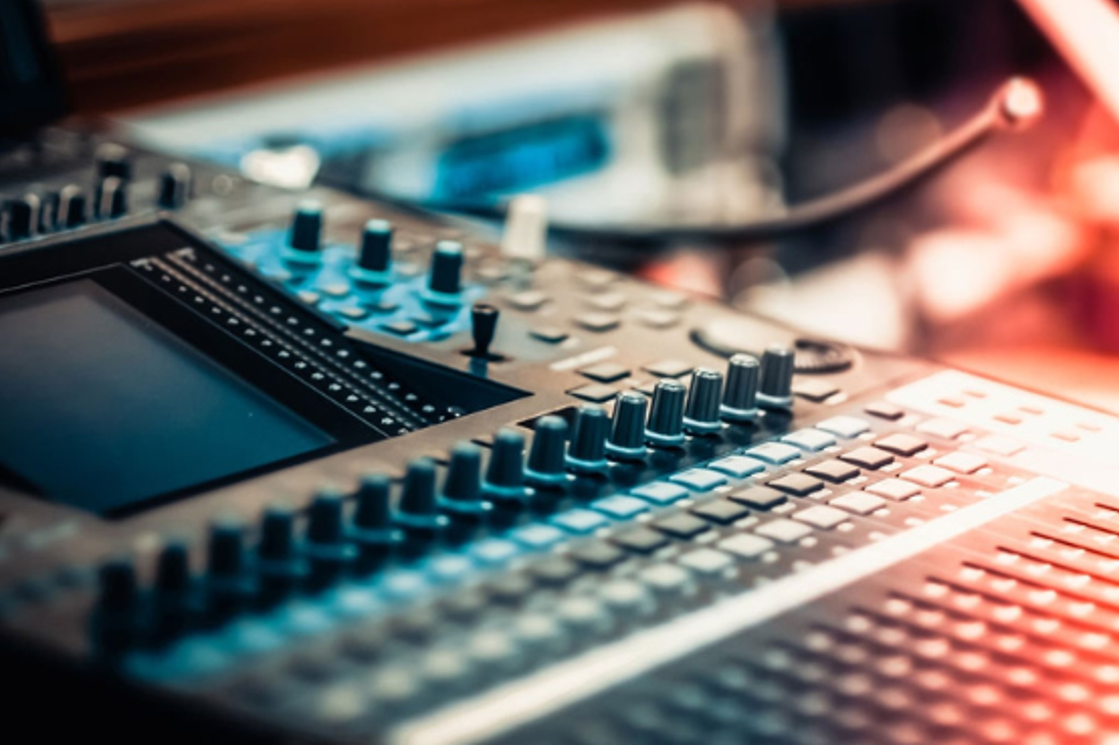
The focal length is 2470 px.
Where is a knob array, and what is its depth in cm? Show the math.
Pixel: (419, 507)
Opposite edges: (97, 622), (788, 368)
Apparent span = √((788 − 97)² + (622 − 368)²) = 736 px
Physical span ≈ 22.3 cm
Distance = focal length × physical span ÷ apparent span = 2470 × 22.3 ÷ 736 = 74.8 cm
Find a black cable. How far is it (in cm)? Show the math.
Pixel: (853, 198)
Opposite edges: (554, 231), (1043, 110)
Apparent span = √((1043 − 554)² + (231 − 110)²) = 504 px
Physical span ≈ 22.7 cm
Distance = focal length × physical span ÷ apparent span = 2470 × 22.7 ÷ 504 = 111.2 cm
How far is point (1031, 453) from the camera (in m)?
0.857
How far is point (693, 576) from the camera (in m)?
0.737
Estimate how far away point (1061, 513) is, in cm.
81.1
